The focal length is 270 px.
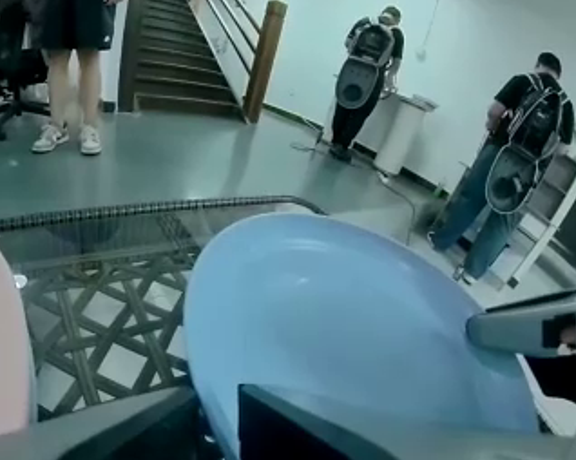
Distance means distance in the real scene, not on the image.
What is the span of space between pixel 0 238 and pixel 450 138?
128.68 inches

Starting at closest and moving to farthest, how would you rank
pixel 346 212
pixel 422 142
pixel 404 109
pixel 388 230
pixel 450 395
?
1. pixel 450 395
2. pixel 346 212
3. pixel 388 230
4. pixel 404 109
5. pixel 422 142

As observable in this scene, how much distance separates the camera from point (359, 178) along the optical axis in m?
2.254

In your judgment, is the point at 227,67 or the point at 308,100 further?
the point at 308,100

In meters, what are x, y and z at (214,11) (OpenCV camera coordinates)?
(-0.764, -2.822, 2.916)

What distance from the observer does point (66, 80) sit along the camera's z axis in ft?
3.169

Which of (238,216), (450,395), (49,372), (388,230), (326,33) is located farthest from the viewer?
(326,33)

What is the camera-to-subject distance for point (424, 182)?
2900 millimetres

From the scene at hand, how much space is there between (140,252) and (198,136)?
1859 mm

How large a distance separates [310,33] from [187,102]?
7.165 feet

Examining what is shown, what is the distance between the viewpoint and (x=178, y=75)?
96.19 inches

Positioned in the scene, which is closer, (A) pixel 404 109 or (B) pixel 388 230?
(B) pixel 388 230

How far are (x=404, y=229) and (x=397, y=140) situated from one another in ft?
3.344

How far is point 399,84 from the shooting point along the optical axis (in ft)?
9.427

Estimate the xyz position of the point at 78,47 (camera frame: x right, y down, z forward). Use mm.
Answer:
(-864, -855, 858)

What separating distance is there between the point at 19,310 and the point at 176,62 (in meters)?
3.209

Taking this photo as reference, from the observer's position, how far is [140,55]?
7.162 ft

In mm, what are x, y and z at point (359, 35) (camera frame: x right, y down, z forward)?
(695, -1675, 2173)

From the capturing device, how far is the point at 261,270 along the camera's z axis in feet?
0.577

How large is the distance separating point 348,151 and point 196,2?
310.6cm

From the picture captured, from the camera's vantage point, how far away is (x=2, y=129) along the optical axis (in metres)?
0.920

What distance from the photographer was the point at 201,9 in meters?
3.154

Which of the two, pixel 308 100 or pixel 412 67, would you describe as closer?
pixel 412 67
